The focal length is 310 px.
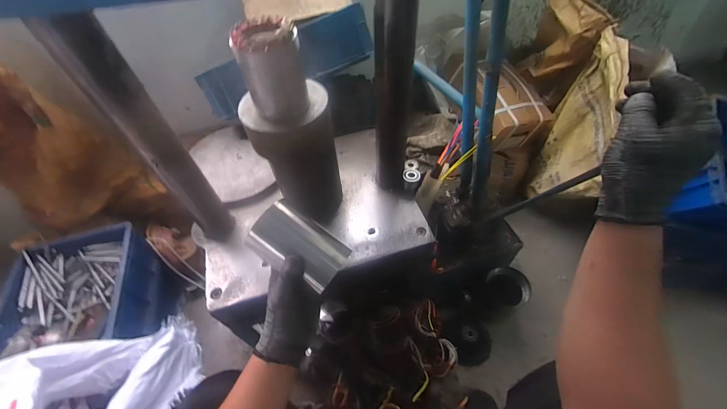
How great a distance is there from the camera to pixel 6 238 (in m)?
1.381

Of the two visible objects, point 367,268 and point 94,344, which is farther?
point 367,268

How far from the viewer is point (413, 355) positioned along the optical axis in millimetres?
783

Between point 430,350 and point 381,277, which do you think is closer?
point 430,350

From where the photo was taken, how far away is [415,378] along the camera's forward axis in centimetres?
77.5

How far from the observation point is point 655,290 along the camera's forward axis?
1.084 feet

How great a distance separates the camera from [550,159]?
109.0 centimetres

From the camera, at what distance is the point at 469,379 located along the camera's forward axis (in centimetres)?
87.8

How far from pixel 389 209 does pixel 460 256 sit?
0.290 meters

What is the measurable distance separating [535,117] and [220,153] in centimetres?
99.4

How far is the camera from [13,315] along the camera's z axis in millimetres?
786

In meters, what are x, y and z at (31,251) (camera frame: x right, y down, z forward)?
(-0.923, 0.132, 0.857)

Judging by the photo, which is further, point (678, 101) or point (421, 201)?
point (421, 201)

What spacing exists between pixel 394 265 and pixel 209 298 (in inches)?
19.70

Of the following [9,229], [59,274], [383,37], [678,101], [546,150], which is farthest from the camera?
[9,229]

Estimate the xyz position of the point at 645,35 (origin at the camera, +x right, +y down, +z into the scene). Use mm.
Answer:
(1460, -875, 1592)

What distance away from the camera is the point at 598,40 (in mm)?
861

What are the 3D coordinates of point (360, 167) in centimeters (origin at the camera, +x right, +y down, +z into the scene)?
(-0.8, -9.2, 76.8)

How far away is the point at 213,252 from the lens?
2.109 feet

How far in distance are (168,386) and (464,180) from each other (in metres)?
0.805

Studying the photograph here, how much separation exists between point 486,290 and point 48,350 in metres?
1.020

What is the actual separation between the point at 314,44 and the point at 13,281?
1.006 metres

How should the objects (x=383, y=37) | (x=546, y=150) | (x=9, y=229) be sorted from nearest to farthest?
1. (x=383, y=37)
2. (x=546, y=150)
3. (x=9, y=229)
